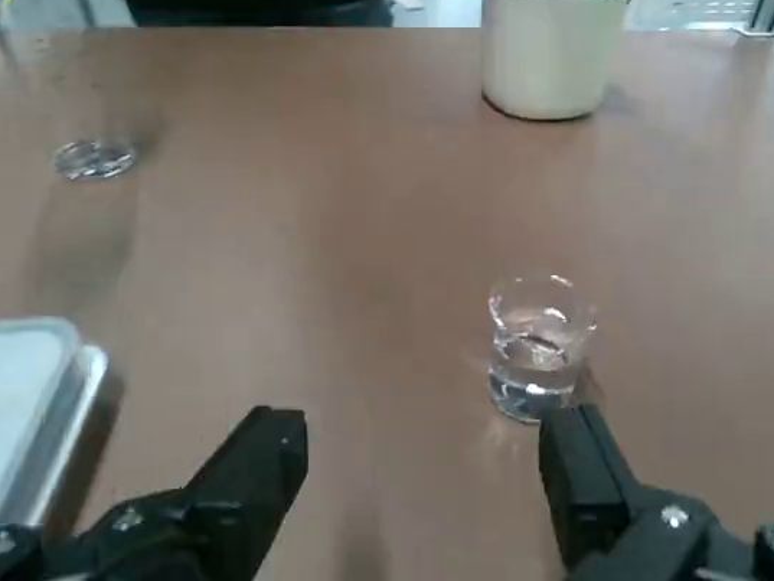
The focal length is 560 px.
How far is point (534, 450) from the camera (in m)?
0.26
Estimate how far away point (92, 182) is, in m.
0.42
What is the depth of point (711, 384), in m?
0.30
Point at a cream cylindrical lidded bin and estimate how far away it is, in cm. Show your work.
Pixel: (554, 32)
Edge pixels: (483, 31), (619, 38)
Apparent span = √((619 − 483)² + (38 − 31)²) = 136 px
Real span ≈ 12.9 cm
Depth = focal length × real span ÷ apparent span = 560 × 12.9 ÷ 136 = 53.1 cm
